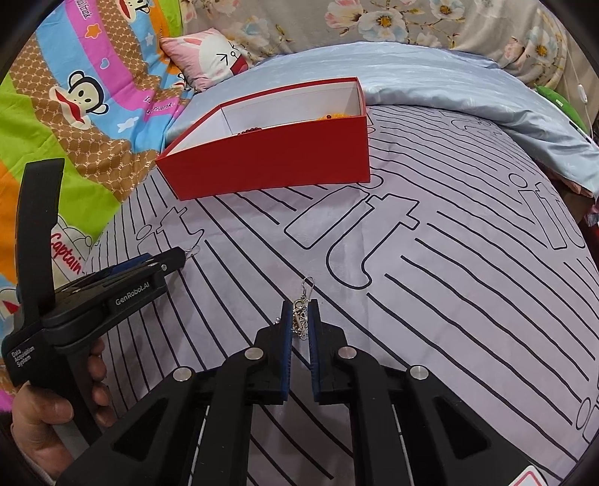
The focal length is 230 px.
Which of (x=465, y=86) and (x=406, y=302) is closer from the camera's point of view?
(x=406, y=302)

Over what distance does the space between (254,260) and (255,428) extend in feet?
0.397

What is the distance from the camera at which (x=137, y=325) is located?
0.164m

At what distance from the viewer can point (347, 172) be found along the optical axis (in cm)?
19.9

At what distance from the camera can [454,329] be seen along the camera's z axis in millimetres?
110

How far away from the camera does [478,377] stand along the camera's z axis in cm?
8.8

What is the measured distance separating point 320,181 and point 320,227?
5.7cm

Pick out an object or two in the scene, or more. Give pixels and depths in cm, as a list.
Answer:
- light blue sheet [449,86]: 29.4 cm

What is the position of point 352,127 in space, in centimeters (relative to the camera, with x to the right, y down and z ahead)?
(4.1, -9.8, 16.1)

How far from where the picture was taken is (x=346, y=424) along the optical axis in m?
0.096

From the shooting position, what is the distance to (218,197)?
243 mm

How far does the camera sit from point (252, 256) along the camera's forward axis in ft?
0.590

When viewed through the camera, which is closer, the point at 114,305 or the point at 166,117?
the point at 114,305

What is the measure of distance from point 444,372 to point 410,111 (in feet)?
1.187

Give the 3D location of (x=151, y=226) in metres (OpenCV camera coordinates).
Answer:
(-0.189, -0.032, 0.249)

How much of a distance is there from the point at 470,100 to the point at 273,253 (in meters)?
0.415

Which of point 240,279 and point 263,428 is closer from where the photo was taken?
point 263,428

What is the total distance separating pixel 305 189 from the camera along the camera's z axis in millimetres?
214
